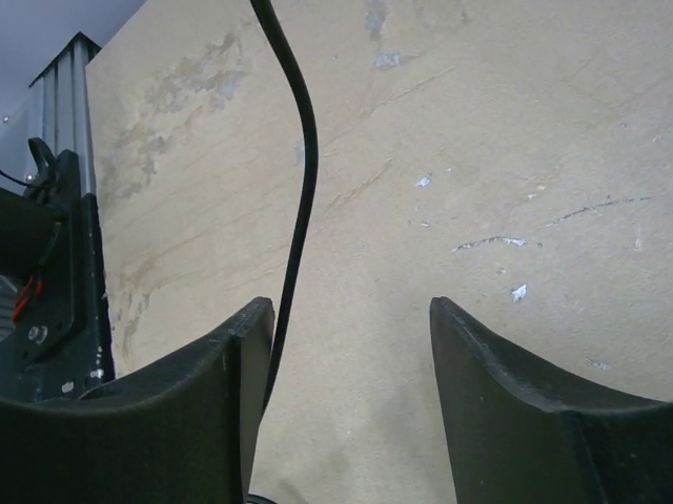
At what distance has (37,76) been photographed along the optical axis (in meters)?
0.56

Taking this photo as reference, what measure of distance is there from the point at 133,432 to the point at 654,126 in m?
0.20

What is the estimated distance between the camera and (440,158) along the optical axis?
0.712ft

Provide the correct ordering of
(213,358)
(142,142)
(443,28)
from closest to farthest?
1. (213,358)
2. (443,28)
3. (142,142)

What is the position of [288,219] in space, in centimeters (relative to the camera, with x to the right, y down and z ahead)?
(-2.6, -1.8, 25.8)

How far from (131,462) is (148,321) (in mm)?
254

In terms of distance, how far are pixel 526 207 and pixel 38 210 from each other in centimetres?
35.6

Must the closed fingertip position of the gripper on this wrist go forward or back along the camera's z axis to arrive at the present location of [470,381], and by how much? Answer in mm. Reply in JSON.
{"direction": "back", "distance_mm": 54}

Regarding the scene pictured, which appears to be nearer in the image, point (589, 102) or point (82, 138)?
point (589, 102)

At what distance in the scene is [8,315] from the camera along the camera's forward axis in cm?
38.6

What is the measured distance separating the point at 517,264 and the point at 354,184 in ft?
0.32

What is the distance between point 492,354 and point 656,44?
168mm

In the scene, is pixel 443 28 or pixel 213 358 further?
pixel 443 28

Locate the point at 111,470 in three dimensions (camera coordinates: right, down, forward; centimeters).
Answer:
(-2.8, 2.7, 5.6)

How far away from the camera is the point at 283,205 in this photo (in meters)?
0.27

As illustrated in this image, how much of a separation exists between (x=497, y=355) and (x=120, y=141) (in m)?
0.40

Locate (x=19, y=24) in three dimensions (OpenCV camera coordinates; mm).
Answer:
(-350, -251, 518)

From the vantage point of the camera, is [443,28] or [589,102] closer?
[589,102]

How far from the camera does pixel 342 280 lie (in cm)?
22.3

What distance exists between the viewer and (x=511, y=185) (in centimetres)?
19.2

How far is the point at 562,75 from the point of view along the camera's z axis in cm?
19.7

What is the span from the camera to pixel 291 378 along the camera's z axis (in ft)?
0.72

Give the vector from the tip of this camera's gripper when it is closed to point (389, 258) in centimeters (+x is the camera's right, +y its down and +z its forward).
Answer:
(2.0, -1.4, 6.3)

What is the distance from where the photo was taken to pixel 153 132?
0.38m

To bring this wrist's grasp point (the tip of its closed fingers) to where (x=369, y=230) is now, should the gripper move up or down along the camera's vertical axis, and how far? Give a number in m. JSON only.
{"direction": "up", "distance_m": 0.028}

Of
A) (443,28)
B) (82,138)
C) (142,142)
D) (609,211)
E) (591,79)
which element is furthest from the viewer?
(82,138)

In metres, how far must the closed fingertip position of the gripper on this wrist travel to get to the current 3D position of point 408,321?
0.06
